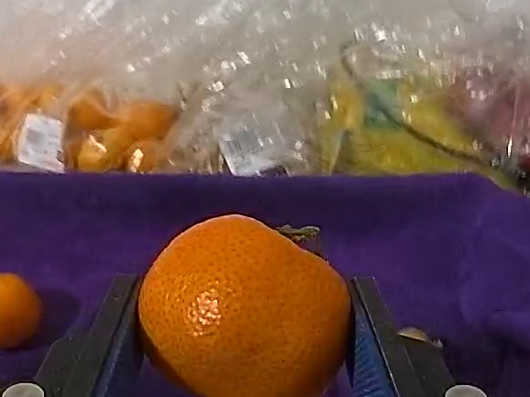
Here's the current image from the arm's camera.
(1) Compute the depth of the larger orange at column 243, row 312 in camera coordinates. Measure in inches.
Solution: Looks like 3.8 inches.
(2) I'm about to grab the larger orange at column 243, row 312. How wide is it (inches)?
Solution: roughly 1.6 inches
